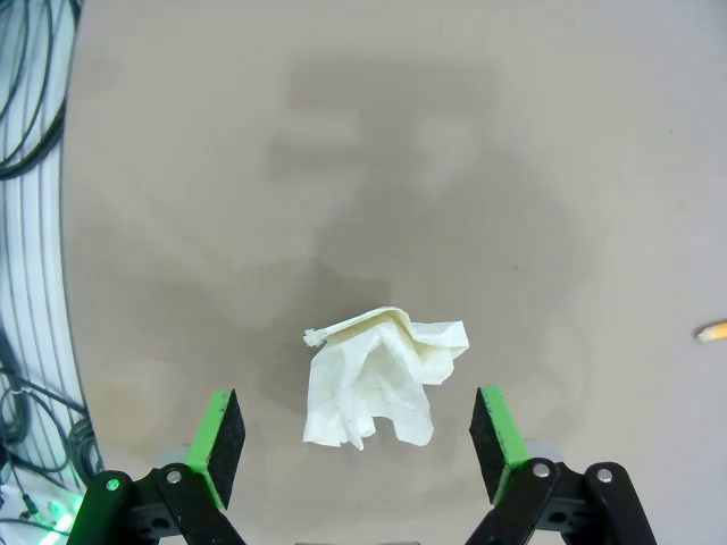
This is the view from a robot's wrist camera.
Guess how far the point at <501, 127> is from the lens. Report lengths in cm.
Approx. 14.4 centimetres.
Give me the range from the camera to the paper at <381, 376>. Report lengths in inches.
Approx. 5.4 inches.
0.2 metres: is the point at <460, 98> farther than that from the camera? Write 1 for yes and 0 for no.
0
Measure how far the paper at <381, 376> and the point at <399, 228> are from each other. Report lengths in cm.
Approx. 5.7 centimetres.
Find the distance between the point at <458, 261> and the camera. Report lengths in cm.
Approx. 16.0 centimetres.
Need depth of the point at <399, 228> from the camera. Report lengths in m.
Approx. 0.157 metres.
